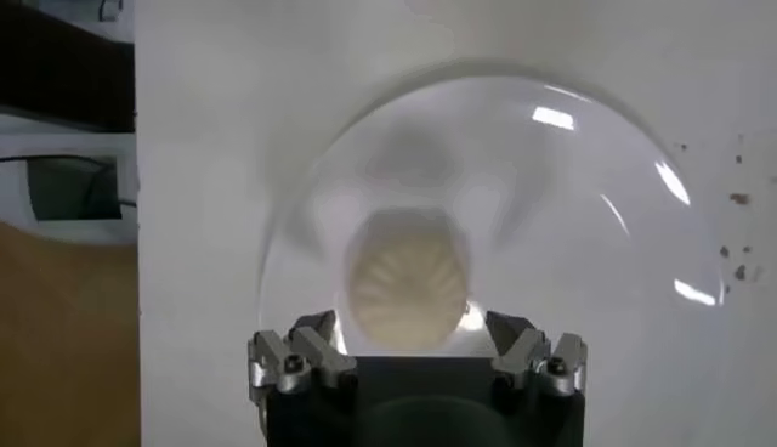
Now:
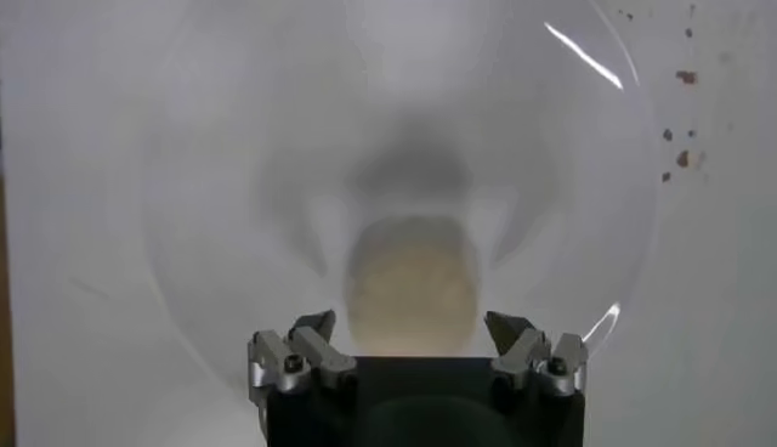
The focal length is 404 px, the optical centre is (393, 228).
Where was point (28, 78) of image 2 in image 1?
[167, 220]
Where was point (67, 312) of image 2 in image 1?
[191, 424]
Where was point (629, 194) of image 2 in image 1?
[693, 310]
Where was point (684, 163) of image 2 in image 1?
[741, 276]
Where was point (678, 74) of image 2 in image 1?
[731, 196]
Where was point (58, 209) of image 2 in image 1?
[187, 332]
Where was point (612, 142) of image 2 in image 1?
[675, 264]
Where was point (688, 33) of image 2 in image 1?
[739, 159]
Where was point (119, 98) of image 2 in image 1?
[240, 235]
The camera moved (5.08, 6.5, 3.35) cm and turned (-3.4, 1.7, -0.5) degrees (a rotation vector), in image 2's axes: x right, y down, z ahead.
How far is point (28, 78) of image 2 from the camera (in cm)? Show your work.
Same point in image 1: (167, 220)
Lens distortion: small
With the camera's turn undone = (167, 220) rotated by (3.4, -1.7, 0.5) degrees = (150, 194)
Parallax in x = 150 - 28 = 122 px
Pixels from centre = 150 - 393 = -243 px
Depth = (focal length * move right - pixels from centre * move ahead) / parallax = (404 * 5.08 - (-243) * 3.35) / 122 = (2052.32 - (-814.05)) / 122 = 2866.37 / 122 = 23.5 cm
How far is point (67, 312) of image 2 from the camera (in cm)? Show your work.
Same point in image 1: (191, 424)
Lens distortion: small
With the camera's turn undone = (191, 424) rotated by (3.4, -1.7, 0.5) degrees = (180, 396)
Parallax in x = 180 - 67 = 113 px
Pixels from centre = 180 - 393 = -213 px
Depth = (focal length * move right - pixels from centre * move ahead) / parallax = (404 * 5.08 - (-213) * 3.35) / 113 = (2052.32 - (-713.55)) / 113 = 2765.87 / 113 = 24.5 cm
